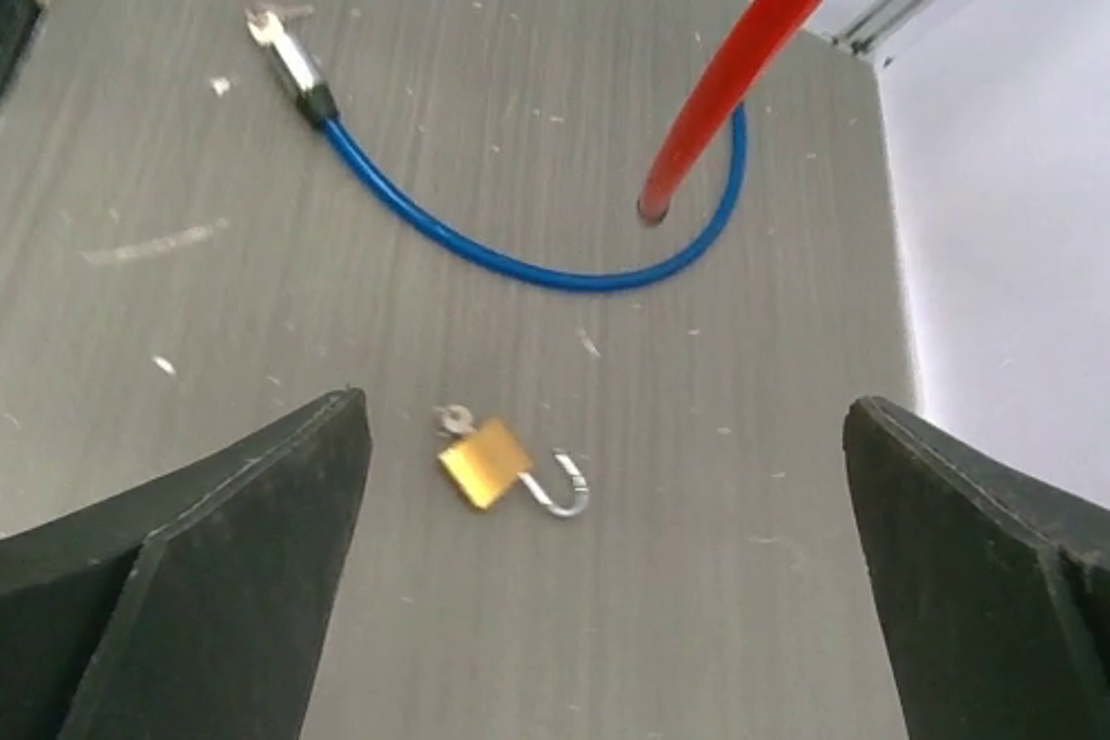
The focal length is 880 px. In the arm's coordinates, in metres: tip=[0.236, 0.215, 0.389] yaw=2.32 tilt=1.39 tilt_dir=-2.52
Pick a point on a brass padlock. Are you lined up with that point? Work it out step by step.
Brass padlock: pixel (487, 455)
Going straight down, the gripper lands at: (181, 635)
Gap right in the picture: about 0.145 m
Gap up in the picture: about 0.111 m
Picture right, in the arm's axes = (cos(yaw), sin(yaw)) = (cos(2.32), sin(2.32)) = (-0.681, 0.732)
Picture up, in the arm's axes = (-sin(yaw), cos(yaw)) = (-0.732, -0.681)
Move = gap right * picture right + gap up * picture up = 0.145 * (-0.681, 0.732) + 0.111 * (-0.732, -0.681) = (-0.180, 0.031) m
New position = tip + move = (0.236, 0.215) + (-0.180, 0.031) = (0.056, 0.246) m
Length of the move = sqrt((-0.180)^2 + 0.031^2) = 0.183 m
Lined up (within 0.02 m)? 0.183 >= 0.02, so no
